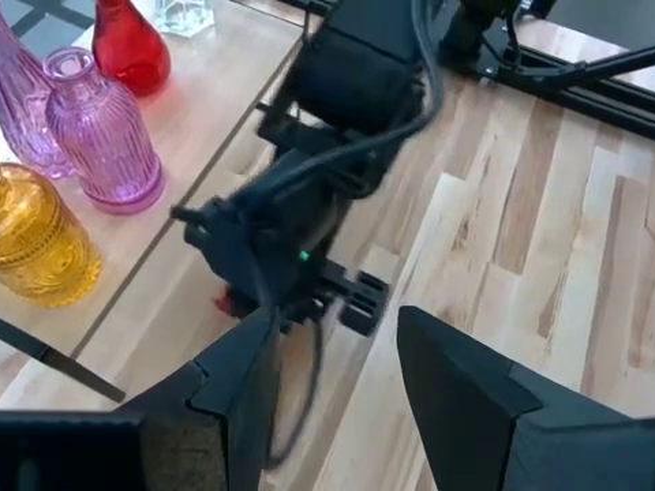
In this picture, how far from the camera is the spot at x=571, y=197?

60.3 centimetres from the camera.

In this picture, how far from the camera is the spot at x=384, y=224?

54.9 centimetres from the camera.

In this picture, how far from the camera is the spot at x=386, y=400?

45.4 centimetres from the camera.

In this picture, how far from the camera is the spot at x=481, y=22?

63.0 centimetres from the camera.

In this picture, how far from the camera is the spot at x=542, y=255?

55.5 centimetres from the camera.

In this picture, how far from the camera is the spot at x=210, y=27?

46.3 centimetres from the camera.

